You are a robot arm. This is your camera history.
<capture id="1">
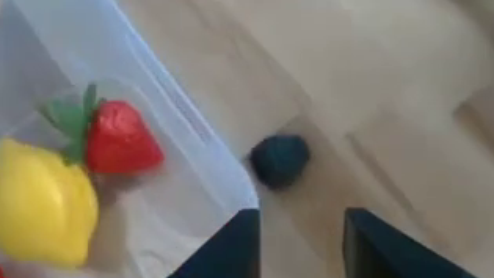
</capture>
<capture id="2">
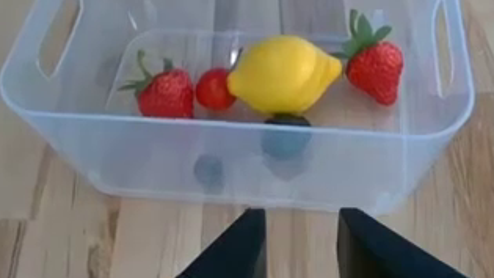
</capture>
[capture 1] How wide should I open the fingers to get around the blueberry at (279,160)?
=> Something like 0.03 m.
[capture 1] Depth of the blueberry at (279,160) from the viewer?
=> Maybe 0.23 m.
